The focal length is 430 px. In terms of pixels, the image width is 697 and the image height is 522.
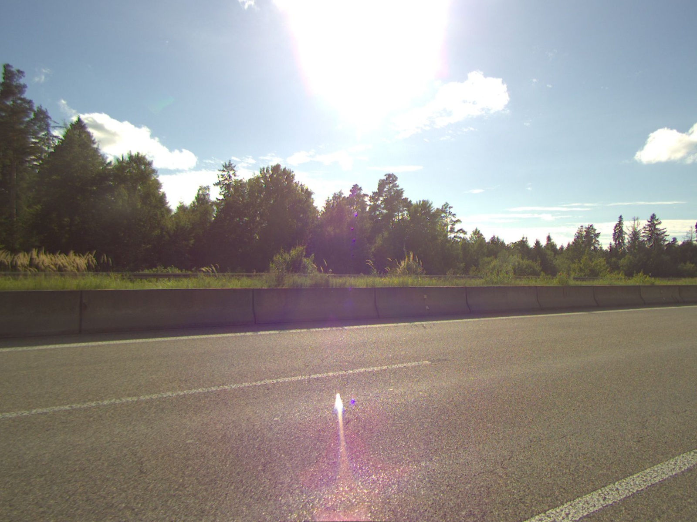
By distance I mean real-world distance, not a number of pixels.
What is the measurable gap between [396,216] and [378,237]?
13.6m

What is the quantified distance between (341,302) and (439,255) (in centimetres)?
6715

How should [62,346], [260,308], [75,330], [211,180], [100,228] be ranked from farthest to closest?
1. [211,180]
2. [100,228]
3. [260,308]
4. [75,330]
5. [62,346]

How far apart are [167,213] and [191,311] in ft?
157

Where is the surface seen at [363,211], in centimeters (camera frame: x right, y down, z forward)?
(230, -714, 6411)

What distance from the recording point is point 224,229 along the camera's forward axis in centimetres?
5694

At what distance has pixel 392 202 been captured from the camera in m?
77.4

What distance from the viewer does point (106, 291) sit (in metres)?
8.79

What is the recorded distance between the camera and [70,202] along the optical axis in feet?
164

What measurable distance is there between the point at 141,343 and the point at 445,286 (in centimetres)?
900

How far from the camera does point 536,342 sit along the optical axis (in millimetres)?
8057

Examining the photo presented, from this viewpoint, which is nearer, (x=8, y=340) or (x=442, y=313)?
(x=8, y=340)

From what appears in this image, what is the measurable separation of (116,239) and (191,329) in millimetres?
47211

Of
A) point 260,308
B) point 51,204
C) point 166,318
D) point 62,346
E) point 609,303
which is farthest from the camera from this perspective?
point 51,204

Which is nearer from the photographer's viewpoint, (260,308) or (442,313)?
(260,308)

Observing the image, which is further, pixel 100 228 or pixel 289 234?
pixel 289 234

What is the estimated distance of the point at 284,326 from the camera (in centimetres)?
944

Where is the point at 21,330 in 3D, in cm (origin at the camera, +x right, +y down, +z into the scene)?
(-604, 124, 797)

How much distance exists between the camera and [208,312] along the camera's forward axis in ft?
31.9

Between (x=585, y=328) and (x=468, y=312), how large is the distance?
3298 mm

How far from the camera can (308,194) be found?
6686cm

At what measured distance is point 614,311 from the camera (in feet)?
46.2

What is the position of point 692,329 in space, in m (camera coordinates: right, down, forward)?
(8.44, 1.63, 10.43)
